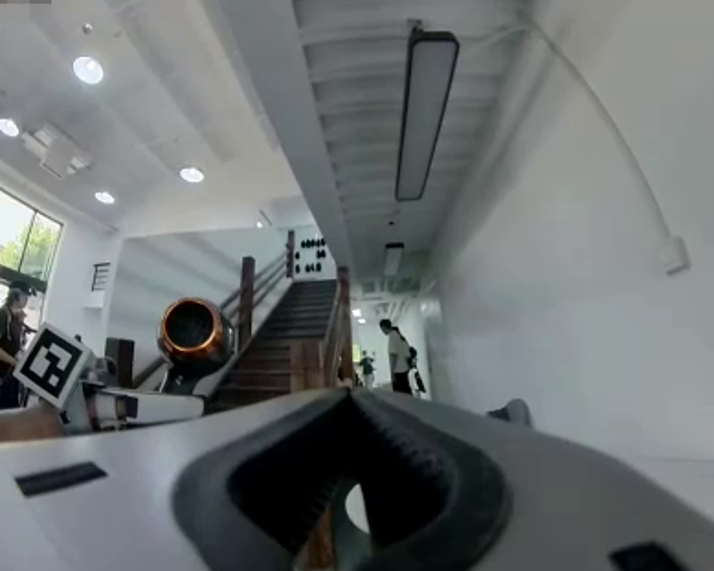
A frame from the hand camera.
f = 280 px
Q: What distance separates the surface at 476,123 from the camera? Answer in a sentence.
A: The distance from the camera to the surface at 476,123 comes out to 5.3 ft.
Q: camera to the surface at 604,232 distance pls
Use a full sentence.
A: From where the picture was taken, the surface at 604,232 is about 2.7 ft away.
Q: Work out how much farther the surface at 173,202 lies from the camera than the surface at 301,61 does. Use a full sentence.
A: The camera's distance to the surface at 173,202 is greater than its distance to the surface at 301,61 by 16.2 ft.
